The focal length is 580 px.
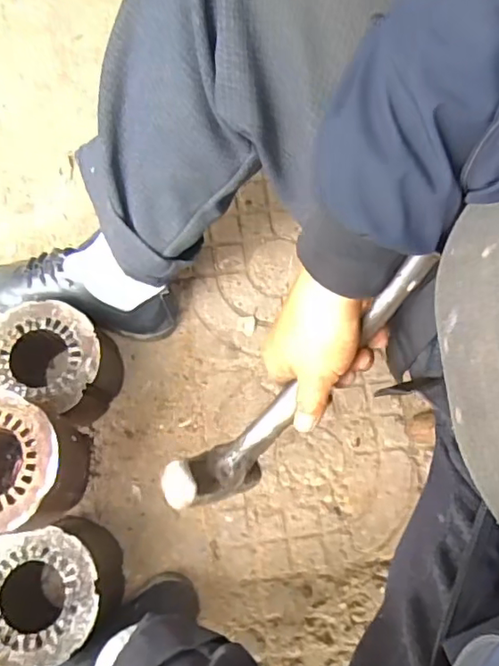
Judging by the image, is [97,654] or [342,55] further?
[97,654]

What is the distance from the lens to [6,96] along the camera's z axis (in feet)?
2.785

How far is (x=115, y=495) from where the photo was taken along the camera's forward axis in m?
0.703

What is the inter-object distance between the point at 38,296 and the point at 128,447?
214mm

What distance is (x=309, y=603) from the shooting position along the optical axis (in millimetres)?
663

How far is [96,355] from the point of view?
0.633 meters

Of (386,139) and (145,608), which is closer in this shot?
(386,139)

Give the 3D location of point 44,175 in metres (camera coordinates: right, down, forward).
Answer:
(-0.295, -0.227, 0.816)

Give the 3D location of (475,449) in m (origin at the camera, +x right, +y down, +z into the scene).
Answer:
(0.120, 0.062, 0.310)

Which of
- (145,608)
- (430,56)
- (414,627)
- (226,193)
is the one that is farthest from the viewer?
(145,608)

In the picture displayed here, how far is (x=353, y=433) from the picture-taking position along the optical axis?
71.2 centimetres

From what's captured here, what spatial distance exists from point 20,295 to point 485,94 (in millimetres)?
538

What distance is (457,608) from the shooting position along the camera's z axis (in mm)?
311

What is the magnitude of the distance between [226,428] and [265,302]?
17.0 cm

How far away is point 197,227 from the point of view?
564 mm

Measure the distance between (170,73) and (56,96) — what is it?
50.5 centimetres

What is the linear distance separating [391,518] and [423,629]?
35.2 centimetres

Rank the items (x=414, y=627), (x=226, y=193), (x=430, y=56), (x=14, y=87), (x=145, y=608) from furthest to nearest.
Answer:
(x=14, y=87), (x=145, y=608), (x=226, y=193), (x=414, y=627), (x=430, y=56)

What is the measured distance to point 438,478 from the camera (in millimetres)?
450

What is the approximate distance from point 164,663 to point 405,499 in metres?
0.337

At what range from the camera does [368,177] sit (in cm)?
33.8

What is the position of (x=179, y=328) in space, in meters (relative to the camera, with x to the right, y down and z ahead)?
(-0.090, -0.006, 0.745)

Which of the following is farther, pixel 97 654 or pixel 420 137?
pixel 97 654
